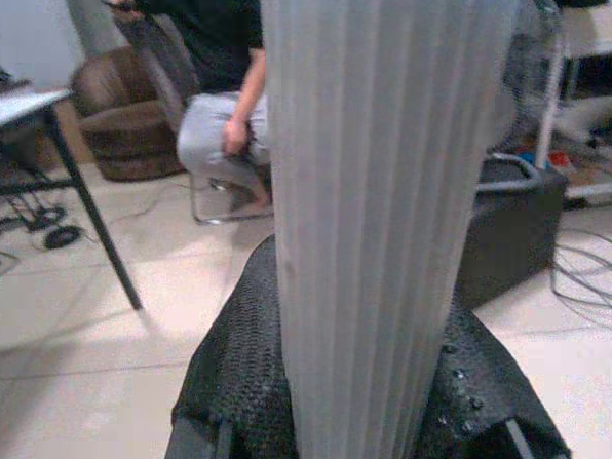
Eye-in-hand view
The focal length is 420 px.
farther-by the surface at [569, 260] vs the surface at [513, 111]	23.6 cm
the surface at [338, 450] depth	6.1 cm
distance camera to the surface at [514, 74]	95.8 cm
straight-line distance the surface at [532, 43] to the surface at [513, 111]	16.0 cm
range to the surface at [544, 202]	104.3 cm
